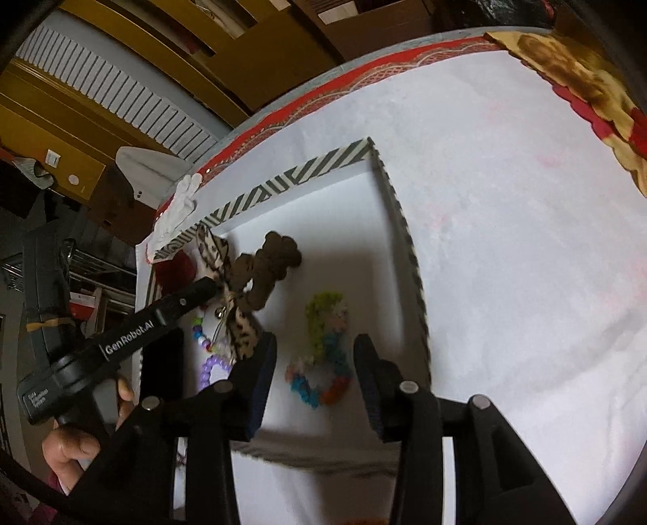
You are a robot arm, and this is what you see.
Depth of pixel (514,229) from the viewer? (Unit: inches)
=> 5.0 in
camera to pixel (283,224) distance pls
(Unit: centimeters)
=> 23.4 cm
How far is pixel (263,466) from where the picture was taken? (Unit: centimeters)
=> 16.6 cm
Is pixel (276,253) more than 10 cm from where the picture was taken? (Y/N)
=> Y
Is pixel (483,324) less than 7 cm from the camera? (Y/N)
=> N
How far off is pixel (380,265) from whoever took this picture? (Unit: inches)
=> 6.8 in
